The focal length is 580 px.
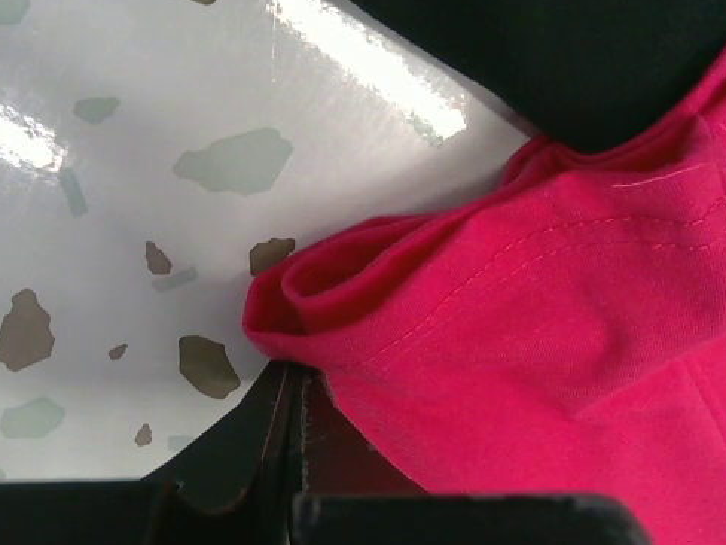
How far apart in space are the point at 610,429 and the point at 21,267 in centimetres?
16.6

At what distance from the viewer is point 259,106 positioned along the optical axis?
12.0 centimetres

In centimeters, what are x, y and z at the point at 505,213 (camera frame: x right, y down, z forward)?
(3.2, -1.3, 13.2)

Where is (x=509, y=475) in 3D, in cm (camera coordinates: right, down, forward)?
(4.4, 6.1, 17.7)

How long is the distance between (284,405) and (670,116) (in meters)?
0.099

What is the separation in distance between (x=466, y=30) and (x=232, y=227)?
63 mm

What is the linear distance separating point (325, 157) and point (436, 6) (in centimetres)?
3.9

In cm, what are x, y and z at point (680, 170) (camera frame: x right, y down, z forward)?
(6.4, -2.1, 12.0)

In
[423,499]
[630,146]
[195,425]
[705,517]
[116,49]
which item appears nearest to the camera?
[423,499]

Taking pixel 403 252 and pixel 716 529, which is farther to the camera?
pixel 716 529

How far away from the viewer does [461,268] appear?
13.2 centimetres

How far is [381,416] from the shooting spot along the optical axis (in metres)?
0.152

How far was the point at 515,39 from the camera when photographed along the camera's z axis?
0.111m

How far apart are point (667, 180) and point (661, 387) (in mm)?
74

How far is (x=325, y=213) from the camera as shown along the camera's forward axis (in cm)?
13.5

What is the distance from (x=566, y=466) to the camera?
0.182 m

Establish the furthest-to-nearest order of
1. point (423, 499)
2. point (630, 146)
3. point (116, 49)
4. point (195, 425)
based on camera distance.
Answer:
point (195, 425) > point (630, 146) > point (116, 49) > point (423, 499)

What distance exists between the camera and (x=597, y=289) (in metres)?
0.140

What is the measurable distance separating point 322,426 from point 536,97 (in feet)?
0.259

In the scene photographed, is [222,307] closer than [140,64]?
No

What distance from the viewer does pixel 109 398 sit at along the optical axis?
0.139 m

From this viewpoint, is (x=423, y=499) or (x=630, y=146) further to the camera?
(x=630, y=146)

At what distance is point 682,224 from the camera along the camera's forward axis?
127 mm
